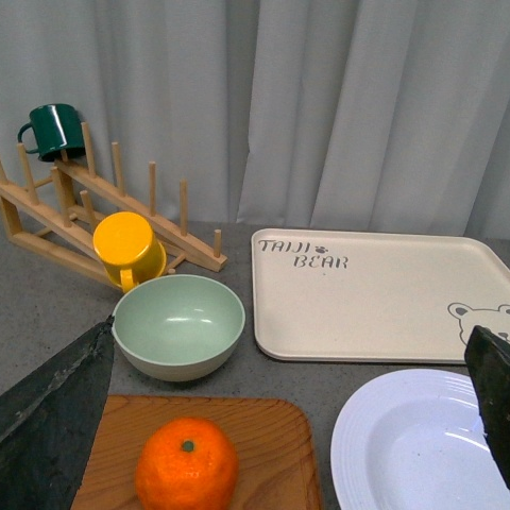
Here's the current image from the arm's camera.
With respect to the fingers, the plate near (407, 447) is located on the right.
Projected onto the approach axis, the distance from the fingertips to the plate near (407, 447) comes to seven inches.
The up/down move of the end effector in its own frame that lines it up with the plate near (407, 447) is eleven inches down.
